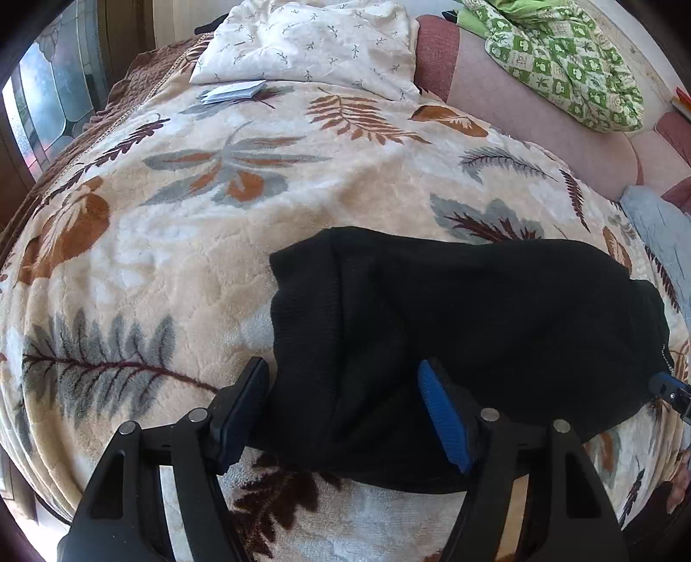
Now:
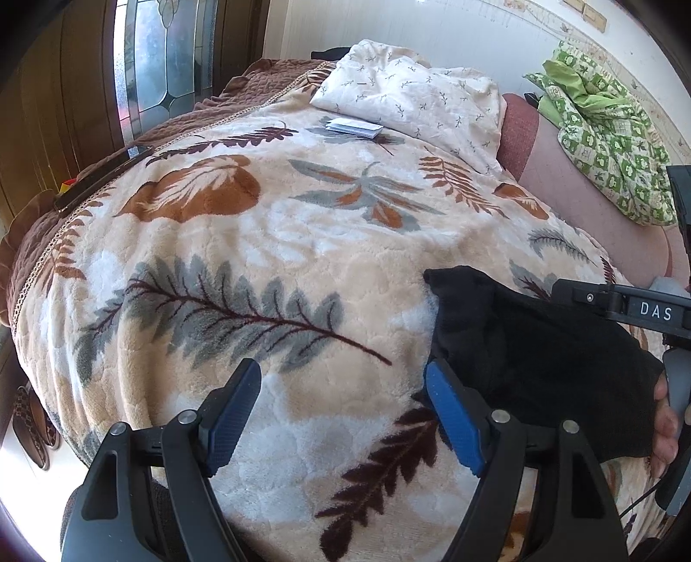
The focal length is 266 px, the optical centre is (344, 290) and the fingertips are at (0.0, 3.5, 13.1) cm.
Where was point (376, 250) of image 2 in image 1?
[206, 245]
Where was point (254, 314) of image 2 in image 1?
[105, 361]
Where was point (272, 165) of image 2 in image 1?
[125, 175]
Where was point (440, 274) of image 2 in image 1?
[284, 253]
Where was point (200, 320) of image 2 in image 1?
[68, 380]
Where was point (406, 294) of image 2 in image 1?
[244, 296]
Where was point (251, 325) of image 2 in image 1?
[104, 374]
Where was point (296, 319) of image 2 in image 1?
[134, 359]
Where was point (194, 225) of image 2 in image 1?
[54, 279]
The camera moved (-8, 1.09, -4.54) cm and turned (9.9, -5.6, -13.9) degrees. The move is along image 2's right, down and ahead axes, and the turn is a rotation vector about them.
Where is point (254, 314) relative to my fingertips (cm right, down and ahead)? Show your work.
In image 1: (105, 361)
Lens distortion: too large to triangulate
Depth by eye ≈ 15.2 cm
Right of the camera ≈ -5.4 cm
Down from the camera ≈ 1.4 cm
Offset = (right, down, depth) − fingertips = (-5.4, 1.4, 15.2) − (0.0, 3.5, 13.1) = (-5.4, -2.1, 2.1) cm
Would the fingertips close on that exact spot? no
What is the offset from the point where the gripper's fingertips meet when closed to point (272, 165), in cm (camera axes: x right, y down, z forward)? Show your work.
In image 1: (125, 175)
Lens distortion: too large to triangulate
Depth by eye ≈ 24.4 cm
Right of the camera ≈ -7.4 cm
Down from the camera ≈ -12.8 cm
Offset = (right, down, depth) − fingertips = (-7.4, -12.8, 24.4) − (0.0, 3.5, 13.1) = (-7.4, -16.3, 11.3) cm
Would the fingertips close on that exact spot? no
